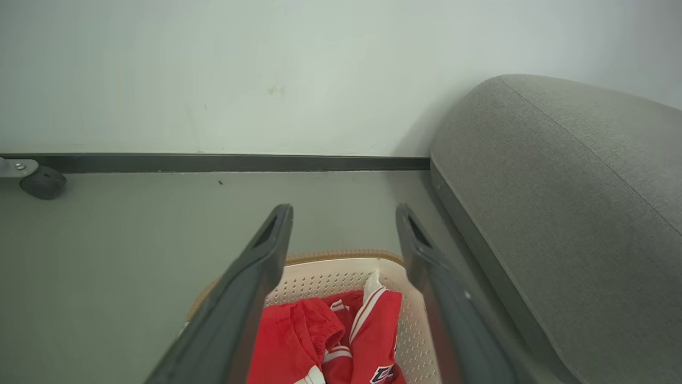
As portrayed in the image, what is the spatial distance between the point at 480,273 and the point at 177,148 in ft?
2.28

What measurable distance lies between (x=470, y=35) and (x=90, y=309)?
78.6 centimetres

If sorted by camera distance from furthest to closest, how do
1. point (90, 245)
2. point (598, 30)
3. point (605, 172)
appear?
point (598, 30) → point (90, 245) → point (605, 172)

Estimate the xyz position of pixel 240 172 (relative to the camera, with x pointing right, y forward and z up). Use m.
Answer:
(-0.234, 0.588, 0.071)

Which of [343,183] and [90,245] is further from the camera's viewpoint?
[343,183]

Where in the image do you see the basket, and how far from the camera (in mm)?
(330, 272), 368 mm

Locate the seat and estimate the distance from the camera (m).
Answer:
(559,203), 0.364 m

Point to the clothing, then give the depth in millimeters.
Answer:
(330, 342), 332 millimeters

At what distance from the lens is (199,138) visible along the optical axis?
51.1 centimetres

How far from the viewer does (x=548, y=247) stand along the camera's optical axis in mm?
376

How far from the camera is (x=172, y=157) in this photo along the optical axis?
52.1cm

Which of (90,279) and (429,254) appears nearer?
(429,254)

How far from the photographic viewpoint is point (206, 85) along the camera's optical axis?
17.30 inches

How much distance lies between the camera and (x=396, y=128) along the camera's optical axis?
614mm

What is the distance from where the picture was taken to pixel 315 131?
56.5 cm

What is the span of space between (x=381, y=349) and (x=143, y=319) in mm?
349

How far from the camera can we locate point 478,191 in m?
0.49

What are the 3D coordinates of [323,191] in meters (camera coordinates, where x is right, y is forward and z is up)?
(-0.043, 0.613, 0.028)

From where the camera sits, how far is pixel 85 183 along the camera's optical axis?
48.1cm

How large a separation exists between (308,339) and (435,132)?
0.56 metres
